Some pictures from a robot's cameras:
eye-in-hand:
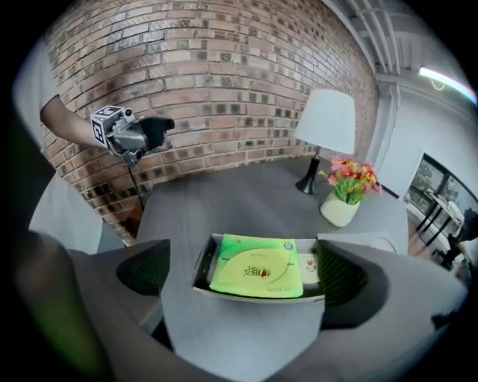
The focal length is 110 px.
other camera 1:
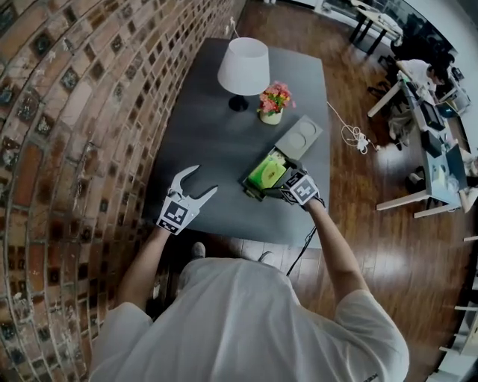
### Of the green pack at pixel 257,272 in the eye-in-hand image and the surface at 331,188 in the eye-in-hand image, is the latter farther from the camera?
Yes.

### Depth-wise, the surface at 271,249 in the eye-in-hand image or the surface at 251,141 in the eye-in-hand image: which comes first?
The surface at 271,249 in the eye-in-hand image.

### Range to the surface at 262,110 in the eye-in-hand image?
0.511 m.

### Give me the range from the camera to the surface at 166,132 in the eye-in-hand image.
0.401 m.

